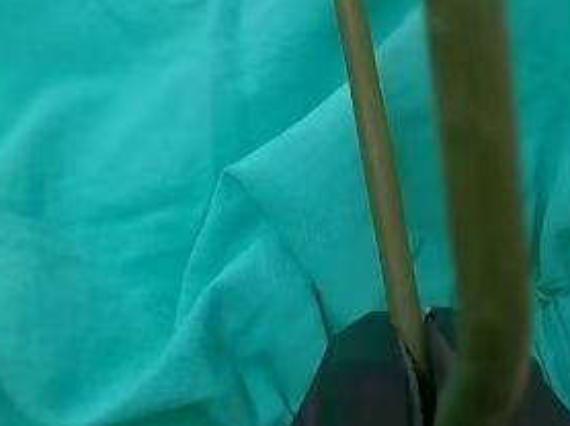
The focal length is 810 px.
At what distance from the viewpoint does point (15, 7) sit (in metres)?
0.16

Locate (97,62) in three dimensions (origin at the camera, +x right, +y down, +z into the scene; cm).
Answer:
(-3.3, -2.7, 14.8)

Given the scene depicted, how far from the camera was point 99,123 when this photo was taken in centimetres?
14.0

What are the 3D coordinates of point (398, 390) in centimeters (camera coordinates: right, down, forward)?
(1.0, 1.6, 7.2)

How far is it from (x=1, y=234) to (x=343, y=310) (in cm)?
5.5

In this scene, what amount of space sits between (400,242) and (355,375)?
19mm

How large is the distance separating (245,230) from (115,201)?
0.03 m

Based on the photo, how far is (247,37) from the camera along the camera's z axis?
0.463 feet

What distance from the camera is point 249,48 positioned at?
140 millimetres

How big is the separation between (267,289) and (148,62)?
56 mm

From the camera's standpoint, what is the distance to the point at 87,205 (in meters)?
0.13

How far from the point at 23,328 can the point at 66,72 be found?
0.05 meters

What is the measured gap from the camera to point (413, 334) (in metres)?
0.08

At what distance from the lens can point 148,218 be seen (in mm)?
128

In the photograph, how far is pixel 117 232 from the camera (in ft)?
0.42

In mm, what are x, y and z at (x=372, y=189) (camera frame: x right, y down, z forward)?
(10, -3, 90)

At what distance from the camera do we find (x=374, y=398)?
0.235 ft
